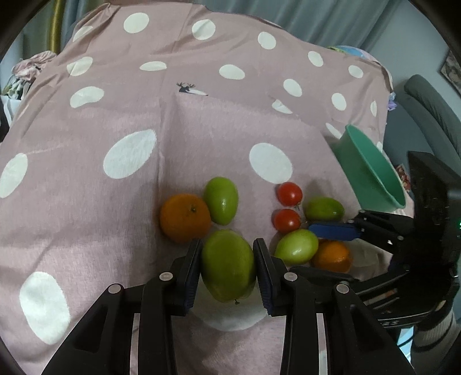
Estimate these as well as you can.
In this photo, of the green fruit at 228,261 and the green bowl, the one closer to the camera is the green fruit.
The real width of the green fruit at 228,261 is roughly 3.2 cm.
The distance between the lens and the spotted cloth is 21.6 cm.
